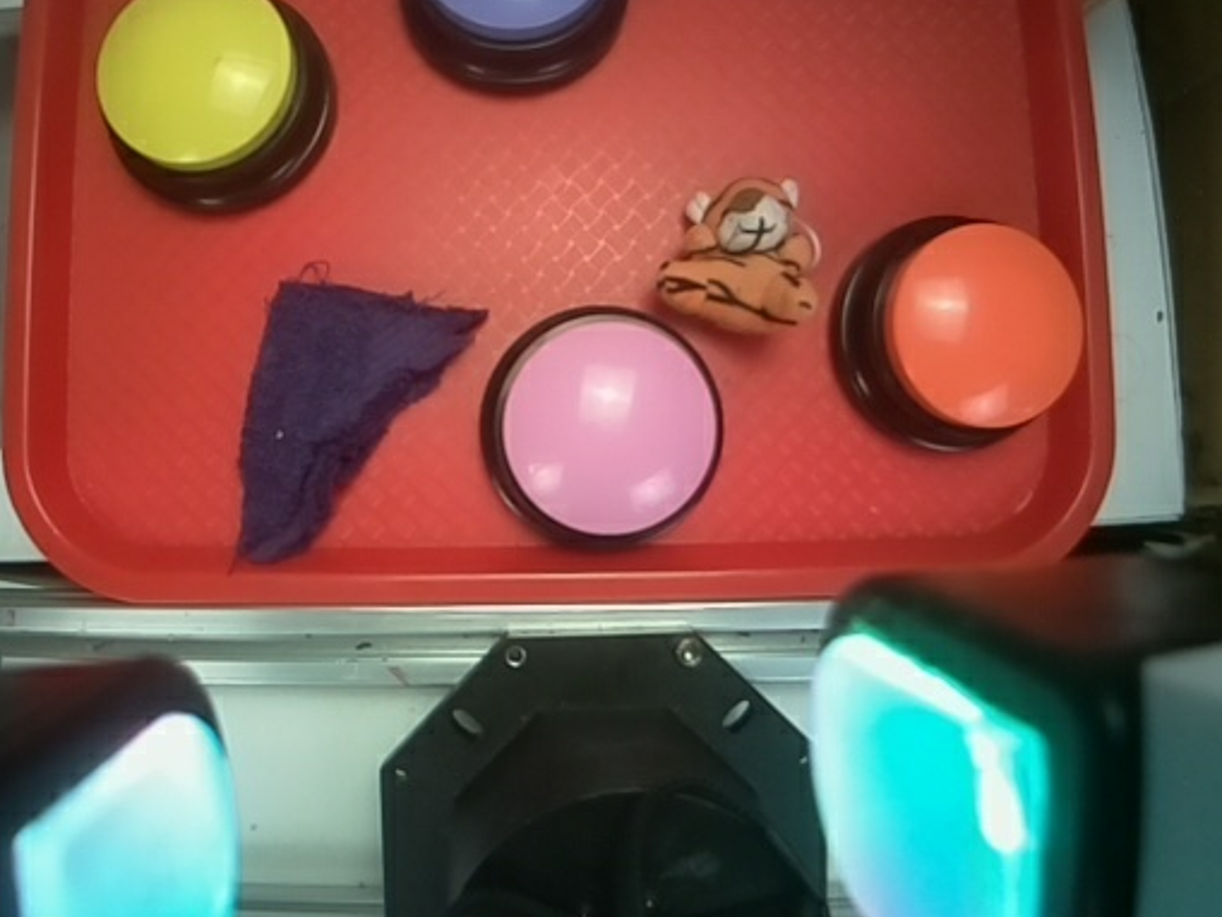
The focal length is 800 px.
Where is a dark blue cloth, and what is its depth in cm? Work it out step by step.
Location: (330, 411)
Edge pixels: (259, 354), (376, 446)
Apparent span = √((376 - 259)² + (446 - 354)²) = 149 px
True span ≈ 5.2 cm
Depth = focal length · true span / apparent span = 800 · 5.2 / 149 = 27.9 cm
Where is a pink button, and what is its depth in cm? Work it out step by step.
Location: (603, 426)
Edge pixels: (483, 427), (721, 427)
Apparent span = 721 - 483 = 238 px
True span ≈ 7.9 cm
Depth = focal length · true span / apparent span = 800 · 7.9 / 238 = 26.6 cm
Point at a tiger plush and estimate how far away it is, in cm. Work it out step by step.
Location: (743, 260)
Edge pixels: (738, 181), (738, 332)
Apparent span = 332 - 181 = 151 px
True span ≈ 5.2 cm
Depth = focal length · true span / apparent span = 800 · 5.2 / 151 = 27.5 cm
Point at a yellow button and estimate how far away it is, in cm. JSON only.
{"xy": [195, 73], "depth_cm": 26.2}
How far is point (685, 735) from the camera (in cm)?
25.1
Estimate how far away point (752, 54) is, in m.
0.300
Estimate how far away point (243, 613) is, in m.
0.282
